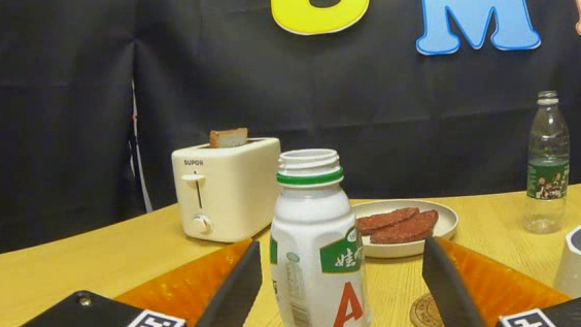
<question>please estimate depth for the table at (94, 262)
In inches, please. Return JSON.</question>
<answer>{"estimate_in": 14.6}</answer>
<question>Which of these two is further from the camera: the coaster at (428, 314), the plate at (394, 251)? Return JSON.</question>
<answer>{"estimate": "plate"}</answer>
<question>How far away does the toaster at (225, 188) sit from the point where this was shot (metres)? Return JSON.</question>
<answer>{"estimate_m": 0.444}</answer>
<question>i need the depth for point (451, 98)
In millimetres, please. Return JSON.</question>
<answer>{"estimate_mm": 689}</answer>
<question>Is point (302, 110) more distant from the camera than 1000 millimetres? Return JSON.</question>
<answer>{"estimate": false}</answer>
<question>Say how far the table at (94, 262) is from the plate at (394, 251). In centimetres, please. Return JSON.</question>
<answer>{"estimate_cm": 36.9}</answer>
